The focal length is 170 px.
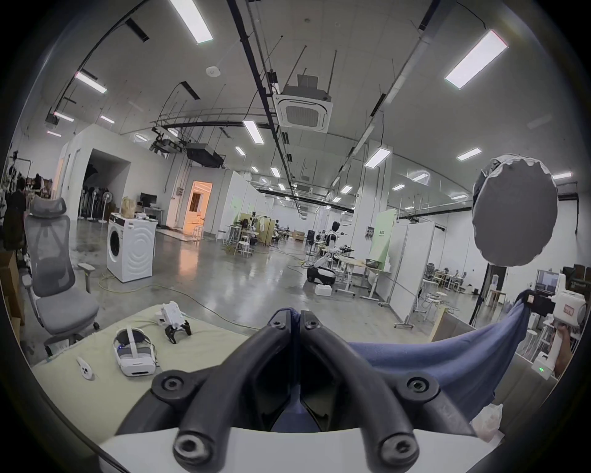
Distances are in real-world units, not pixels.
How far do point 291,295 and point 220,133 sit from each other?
23.018 ft

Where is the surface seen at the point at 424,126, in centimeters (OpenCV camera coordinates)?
(390.2, -336.3, 362.6)

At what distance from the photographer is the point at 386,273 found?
12.060 ft

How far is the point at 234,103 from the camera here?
4.77 meters

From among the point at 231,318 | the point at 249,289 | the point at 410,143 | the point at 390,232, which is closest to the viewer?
the point at 231,318

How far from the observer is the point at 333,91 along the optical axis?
3755mm

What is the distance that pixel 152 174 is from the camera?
17.089 ft

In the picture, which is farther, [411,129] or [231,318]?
[411,129]

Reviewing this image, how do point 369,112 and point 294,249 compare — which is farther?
point 294,249

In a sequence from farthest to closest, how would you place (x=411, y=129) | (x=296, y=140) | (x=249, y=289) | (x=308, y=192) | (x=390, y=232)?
(x=308, y=192), (x=296, y=140), (x=411, y=129), (x=390, y=232), (x=249, y=289)

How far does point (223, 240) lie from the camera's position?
21.470ft

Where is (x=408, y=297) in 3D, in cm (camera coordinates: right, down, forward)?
(190.3, 102.9, 244.3)

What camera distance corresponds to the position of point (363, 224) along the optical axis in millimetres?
5867

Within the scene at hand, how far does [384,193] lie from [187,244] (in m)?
7.01

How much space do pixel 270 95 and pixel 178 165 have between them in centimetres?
550.6

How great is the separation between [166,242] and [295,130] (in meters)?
6.23

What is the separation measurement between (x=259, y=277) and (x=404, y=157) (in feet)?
23.45

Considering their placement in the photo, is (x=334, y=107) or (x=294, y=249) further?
(x=294, y=249)

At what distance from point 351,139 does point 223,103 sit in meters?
5.08

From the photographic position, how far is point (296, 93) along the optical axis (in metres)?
2.28

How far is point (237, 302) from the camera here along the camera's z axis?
2.29 meters

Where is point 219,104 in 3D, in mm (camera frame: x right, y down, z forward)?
(-2832, -4918, 4838)

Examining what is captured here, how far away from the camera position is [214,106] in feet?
16.29
